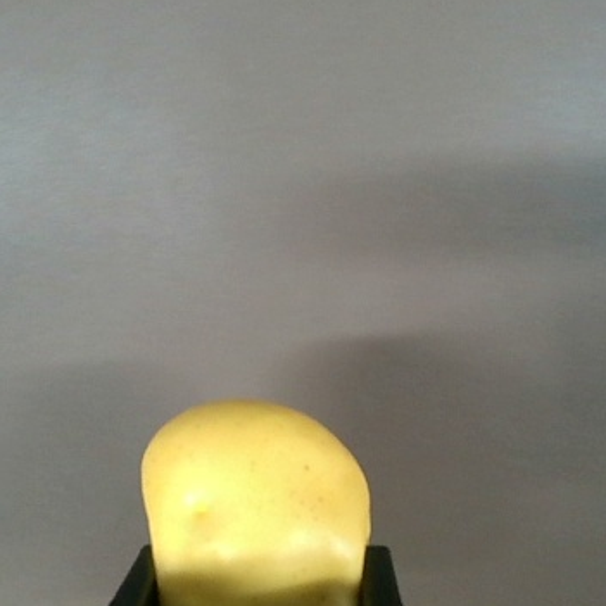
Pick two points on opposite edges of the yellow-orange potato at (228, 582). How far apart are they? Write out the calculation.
Actual span ≈ 4.4 cm
Endpoints: (157, 582), (361, 582)
Span in pixels = 361 − 157 = 204 px
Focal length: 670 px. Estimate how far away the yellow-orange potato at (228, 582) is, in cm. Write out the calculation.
Distance from the camera = focal length × actual span / span in pixels = 670 × 4.4 / 204 = 14.5 cm
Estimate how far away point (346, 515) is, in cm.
14.9
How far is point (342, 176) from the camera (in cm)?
22.6
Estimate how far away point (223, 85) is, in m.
0.219
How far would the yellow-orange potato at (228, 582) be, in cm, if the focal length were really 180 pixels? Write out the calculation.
Distance from the camera = focal length × actual span / span in pixels = 180 × 4.4 / 204 = 3.9 cm
